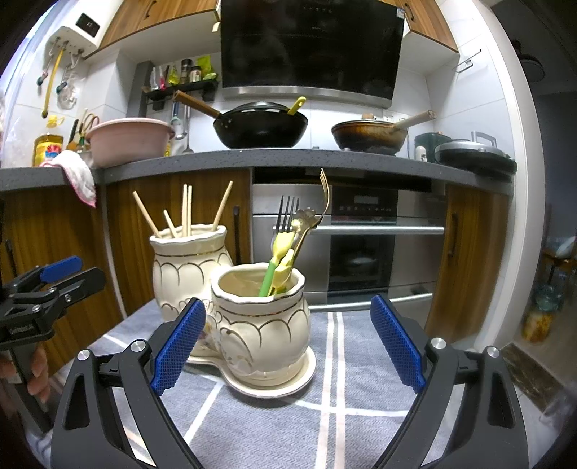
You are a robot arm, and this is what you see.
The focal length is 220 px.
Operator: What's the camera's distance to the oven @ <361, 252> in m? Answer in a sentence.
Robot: The camera is 0.581 m from the oven @ <361, 252>.
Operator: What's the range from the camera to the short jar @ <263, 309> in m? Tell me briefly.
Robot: Roughly 0.154 m from the viewpoint.
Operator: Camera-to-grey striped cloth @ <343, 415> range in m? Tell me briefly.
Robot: Roughly 0.152 m.
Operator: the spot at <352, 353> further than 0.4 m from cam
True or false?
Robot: false
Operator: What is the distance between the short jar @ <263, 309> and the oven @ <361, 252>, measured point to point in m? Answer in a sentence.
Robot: I get 0.477 m.
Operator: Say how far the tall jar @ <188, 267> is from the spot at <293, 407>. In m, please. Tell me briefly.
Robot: Looks like 0.166 m.
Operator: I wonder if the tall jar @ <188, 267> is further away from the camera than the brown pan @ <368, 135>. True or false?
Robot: false
